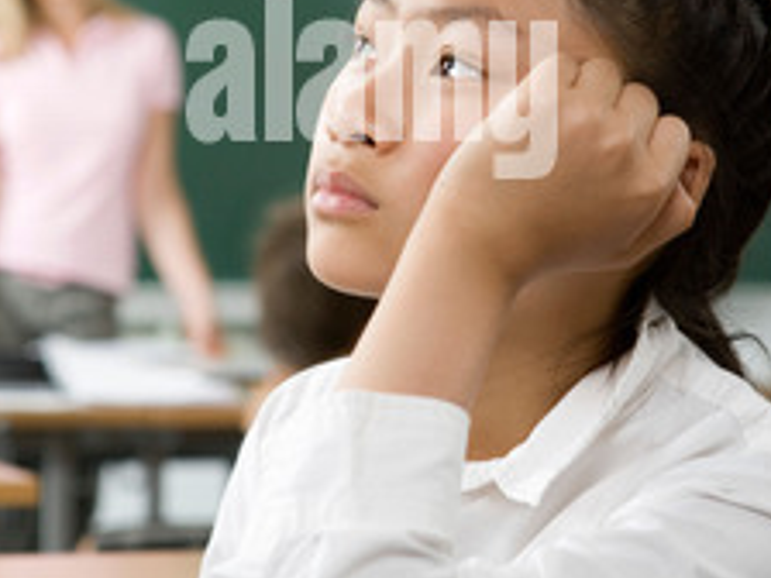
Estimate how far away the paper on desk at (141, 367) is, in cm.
331.8
